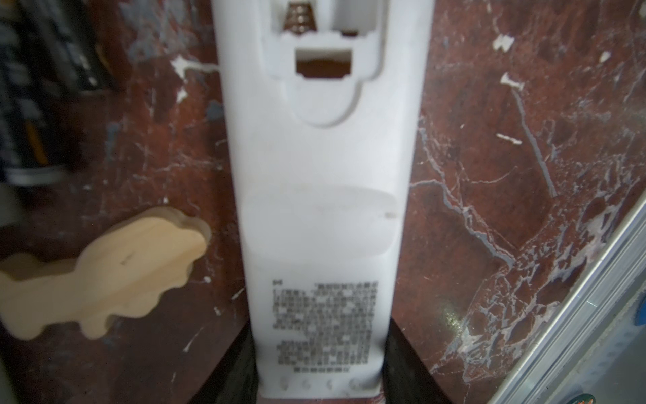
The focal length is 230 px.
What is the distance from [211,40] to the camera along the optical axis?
0.061m

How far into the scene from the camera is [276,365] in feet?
0.261

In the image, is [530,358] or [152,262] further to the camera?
[530,358]

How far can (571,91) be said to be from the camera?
97 millimetres

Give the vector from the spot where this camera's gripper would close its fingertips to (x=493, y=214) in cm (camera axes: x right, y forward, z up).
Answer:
(8.5, 1.7, 4.5)

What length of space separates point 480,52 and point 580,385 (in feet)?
0.999

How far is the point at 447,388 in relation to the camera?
0.515 feet

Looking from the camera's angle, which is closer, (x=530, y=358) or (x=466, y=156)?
(x=466, y=156)

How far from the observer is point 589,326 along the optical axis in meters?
0.178

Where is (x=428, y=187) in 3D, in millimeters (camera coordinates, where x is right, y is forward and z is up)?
(45, 95, 5)

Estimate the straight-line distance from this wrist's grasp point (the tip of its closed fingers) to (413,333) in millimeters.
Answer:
64

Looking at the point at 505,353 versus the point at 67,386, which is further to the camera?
the point at 505,353

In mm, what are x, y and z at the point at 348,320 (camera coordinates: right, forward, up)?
(9, 74, -36)

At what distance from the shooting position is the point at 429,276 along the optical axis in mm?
114

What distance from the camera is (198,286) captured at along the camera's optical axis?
0.084 meters

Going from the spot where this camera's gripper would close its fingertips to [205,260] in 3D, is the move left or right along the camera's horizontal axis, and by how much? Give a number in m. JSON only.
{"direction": "left", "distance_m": 0.041}

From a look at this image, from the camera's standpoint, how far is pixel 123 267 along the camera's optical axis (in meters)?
0.066

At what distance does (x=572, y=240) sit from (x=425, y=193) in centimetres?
11.5

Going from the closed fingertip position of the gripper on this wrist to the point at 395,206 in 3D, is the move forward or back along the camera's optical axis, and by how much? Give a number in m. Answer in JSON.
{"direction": "back", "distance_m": 0.032}

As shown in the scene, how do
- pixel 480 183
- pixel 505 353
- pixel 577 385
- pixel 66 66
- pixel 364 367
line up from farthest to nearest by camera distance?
pixel 577 385 → pixel 505 353 → pixel 480 183 → pixel 364 367 → pixel 66 66

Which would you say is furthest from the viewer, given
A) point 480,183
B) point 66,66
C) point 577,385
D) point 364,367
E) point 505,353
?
point 577,385

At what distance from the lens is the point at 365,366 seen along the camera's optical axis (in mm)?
81

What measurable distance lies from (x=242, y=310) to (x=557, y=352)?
0.809 ft

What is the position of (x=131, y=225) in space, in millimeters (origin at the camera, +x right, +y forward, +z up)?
(-53, 63, -6)

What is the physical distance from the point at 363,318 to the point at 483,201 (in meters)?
0.079

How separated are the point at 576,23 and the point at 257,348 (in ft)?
0.535

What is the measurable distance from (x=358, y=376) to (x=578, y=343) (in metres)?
0.224
